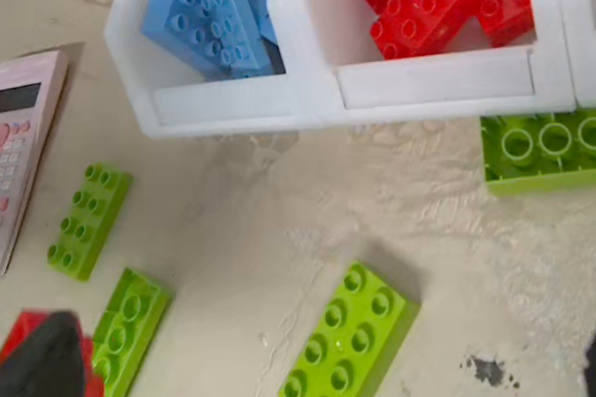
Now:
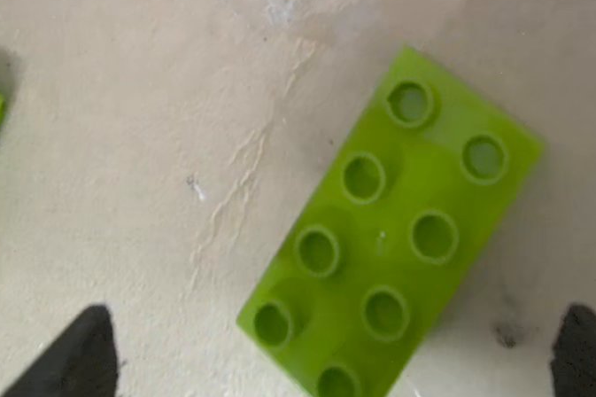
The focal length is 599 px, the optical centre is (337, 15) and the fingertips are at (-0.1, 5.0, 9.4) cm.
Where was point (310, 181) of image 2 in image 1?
[316, 331]
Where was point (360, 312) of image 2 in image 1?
[328, 380]
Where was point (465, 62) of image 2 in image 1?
[383, 265]
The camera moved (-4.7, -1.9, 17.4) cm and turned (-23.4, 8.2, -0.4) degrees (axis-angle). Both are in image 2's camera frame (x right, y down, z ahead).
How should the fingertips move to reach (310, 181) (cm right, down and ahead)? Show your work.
Same point in image 1: (316, 331)
Lens distortion: small, but non-square pixels can throw off triangulation
Depth ≈ 14.0 cm
Right of the camera ≈ -0.6 cm
Down from the camera ≈ 3.6 cm
From the fingertips = (right, down, depth) − fingertips = (-0.6, 3.6, 14.0) − (-0.1, 5.0, 9.4) = (-0.5, -1.4, 4.6) cm
Between the fingers? no
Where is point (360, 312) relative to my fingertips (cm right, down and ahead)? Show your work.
Same point in image 1: (328, 380)
Lens distortion: small, but non-square pixels can throw off triangulation
Depth ≈ 11.0 cm
Right of the camera ≈ 0.4 cm
Down from the camera ≈ 5.1 cm
From the fingertips = (right, down, depth) − fingertips = (0.4, 5.1, 11.0) − (-0.1, 5.0, 9.4) = (0.5, 0.1, 1.6) cm
Between the fingers? maybe
